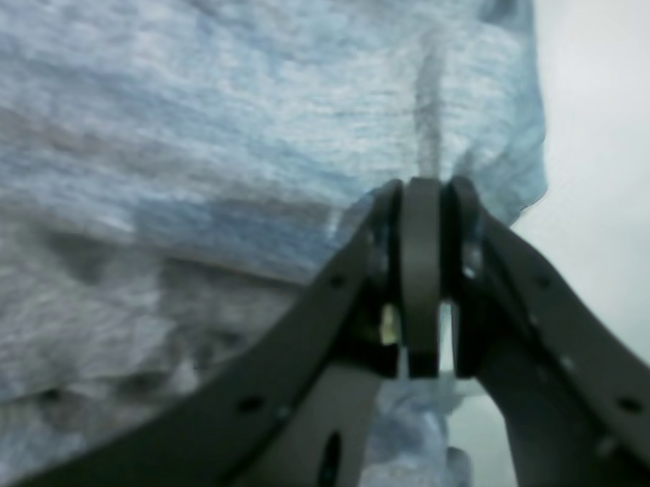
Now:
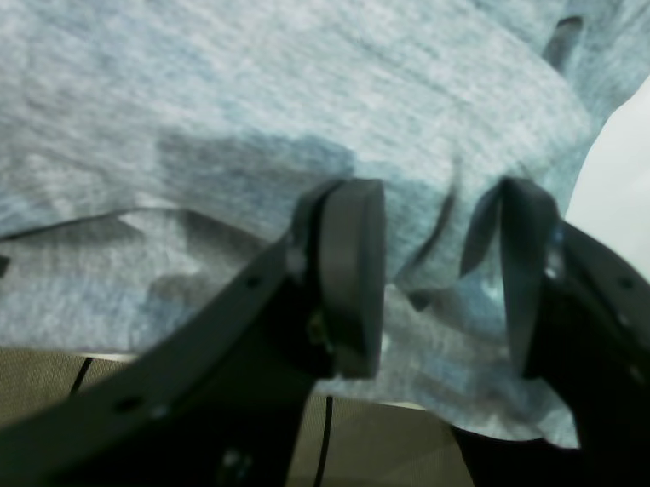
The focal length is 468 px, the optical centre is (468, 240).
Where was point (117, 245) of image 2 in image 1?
[56, 404]
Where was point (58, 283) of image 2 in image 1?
[8, 435]
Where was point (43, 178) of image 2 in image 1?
[6, 366]
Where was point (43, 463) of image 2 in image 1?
on the gripper
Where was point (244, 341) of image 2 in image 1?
on the gripper
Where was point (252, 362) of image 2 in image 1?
on the gripper
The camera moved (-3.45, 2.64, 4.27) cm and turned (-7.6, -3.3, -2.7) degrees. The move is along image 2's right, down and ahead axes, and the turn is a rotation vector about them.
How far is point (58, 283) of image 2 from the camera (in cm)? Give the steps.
In image 1: (8, 435)
Lens distortion: too large to triangulate
Estimated depth ≈ 11.8 cm
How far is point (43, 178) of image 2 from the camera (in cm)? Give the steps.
In image 1: (6, 366)
Lens distortion: too large to triangulate
Estimated depth ≈ 10.6 cm
